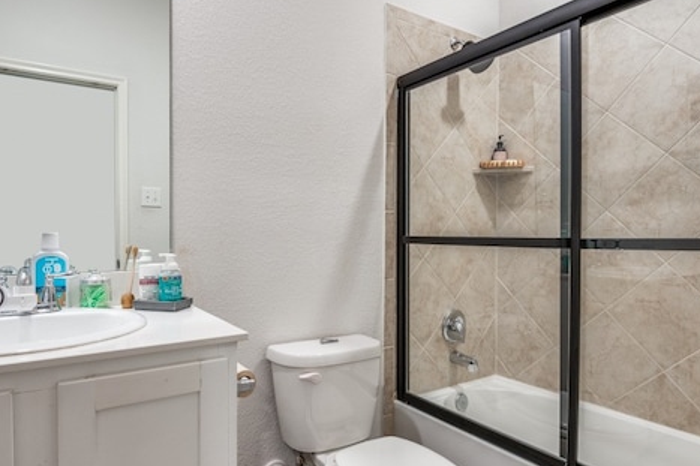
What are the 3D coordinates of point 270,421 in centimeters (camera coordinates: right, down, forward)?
(-29, 69, 159)

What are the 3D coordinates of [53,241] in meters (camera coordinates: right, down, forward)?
(-0.82, 0.03, 1.18)

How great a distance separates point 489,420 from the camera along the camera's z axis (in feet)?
5.49

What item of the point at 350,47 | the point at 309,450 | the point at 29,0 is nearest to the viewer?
the point at 29,0

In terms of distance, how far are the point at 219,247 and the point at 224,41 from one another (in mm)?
695

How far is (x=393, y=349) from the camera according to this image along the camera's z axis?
1953mm

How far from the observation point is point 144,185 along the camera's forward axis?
4.46ft

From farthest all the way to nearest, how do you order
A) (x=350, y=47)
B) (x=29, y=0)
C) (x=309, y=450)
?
(x=350, y=47)
(x=309, y=450)
(x=29, y=0)

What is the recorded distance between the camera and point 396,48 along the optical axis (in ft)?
6.41

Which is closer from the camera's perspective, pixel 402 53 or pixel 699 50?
pixel 699 50

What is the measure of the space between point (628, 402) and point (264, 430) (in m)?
1.33

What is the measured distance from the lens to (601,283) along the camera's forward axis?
1608 millimetres

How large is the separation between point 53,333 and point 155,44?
0.91m

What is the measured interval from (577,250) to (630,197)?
0.36m

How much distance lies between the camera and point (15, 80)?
119 centimetres

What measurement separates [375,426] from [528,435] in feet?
1.97

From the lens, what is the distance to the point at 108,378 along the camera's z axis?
2.56ft

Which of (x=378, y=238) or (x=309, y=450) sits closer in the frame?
(x=309, y=450)

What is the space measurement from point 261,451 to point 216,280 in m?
0.64

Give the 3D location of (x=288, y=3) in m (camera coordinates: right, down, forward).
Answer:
(-0.23, -0.83, 1.66)

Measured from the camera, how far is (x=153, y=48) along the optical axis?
137 cm

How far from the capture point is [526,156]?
71.3 inches

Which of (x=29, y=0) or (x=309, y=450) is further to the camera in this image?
(x=309, y=450)
